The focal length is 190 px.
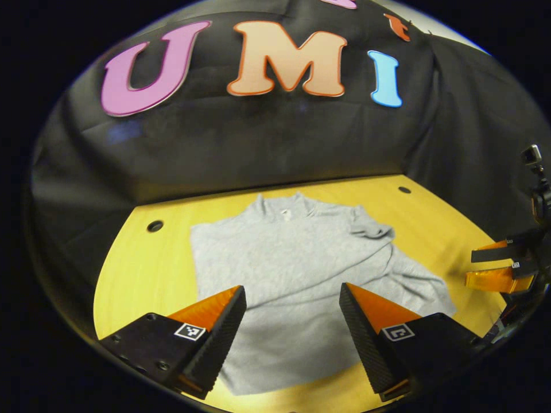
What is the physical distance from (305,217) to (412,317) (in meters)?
0.362

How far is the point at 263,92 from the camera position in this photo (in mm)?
366

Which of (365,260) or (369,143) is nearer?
(365,260)

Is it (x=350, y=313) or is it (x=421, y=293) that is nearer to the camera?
(x=350, y=313)

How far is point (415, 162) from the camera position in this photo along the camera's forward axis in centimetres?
64.4

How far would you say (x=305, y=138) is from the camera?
1.579 feet

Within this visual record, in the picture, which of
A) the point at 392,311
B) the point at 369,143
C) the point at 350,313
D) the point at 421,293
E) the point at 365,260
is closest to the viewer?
the point at 392,311

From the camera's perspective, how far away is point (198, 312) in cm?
8.9

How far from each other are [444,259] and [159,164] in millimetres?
776

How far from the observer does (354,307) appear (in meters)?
0.095

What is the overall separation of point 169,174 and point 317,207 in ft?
1.375

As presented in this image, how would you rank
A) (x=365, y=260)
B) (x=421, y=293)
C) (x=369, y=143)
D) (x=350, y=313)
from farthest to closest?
1. (x=369, y=143)
2. (x=365, y=260)
3. (x=421, y=293)
4. (x=350, y=313)

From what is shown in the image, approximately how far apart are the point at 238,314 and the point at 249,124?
0.448 m

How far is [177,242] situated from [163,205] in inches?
7.85

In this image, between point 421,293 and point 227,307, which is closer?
point 227,307

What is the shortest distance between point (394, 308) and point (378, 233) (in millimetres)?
293

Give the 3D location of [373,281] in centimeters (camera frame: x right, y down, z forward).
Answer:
(16.3, 14.5, 25.4)

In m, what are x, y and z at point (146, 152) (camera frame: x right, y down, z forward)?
(-0.351, -0.163, 0.382)

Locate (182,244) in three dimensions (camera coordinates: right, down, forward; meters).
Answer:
(-0.206, 0.092, 0.358)

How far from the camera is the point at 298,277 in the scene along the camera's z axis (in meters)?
0.277

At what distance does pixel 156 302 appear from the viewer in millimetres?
229

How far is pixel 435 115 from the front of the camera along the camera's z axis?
0.487 meters

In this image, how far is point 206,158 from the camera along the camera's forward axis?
450 mm
